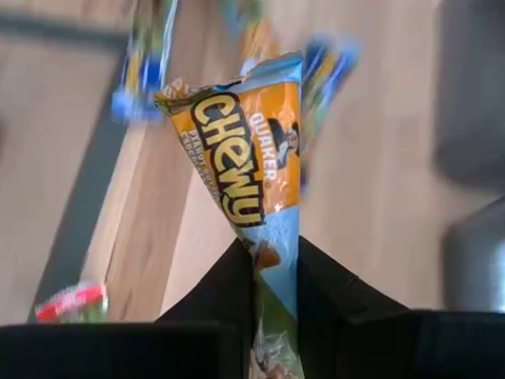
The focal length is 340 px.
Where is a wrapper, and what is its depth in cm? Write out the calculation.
Pixel: (143, 70)
Endpoints: (127, 56), (168, 62)
Apparent size = √((168 - 127)² + (62 - 56)²) = 41 px
Physical size ≈ 3.2 cm
Depth = focal length · physical size / apparent size = 340 · 3.2 / 41 = 26.5 cm
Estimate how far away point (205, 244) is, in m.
0.243
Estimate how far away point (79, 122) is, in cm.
27.4
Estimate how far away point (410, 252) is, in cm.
23.6
